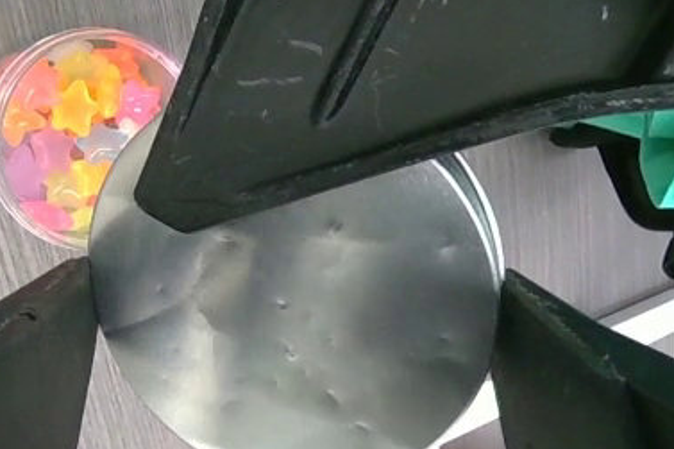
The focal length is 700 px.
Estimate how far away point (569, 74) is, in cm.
10.1
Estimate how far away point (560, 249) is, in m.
0.54
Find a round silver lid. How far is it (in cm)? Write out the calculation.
Position in the image: (308, 338)
Endpoints: (95, 291), (494, 334)
Size in the image = √((494 - 95)² + (334 - 291)²) = 401 px
True size ≈ 7.8 cm
Depth = focal length × true size / size in the image = 700 × 7.8 / 401 = 13.6 cm
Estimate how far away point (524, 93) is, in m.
0.10
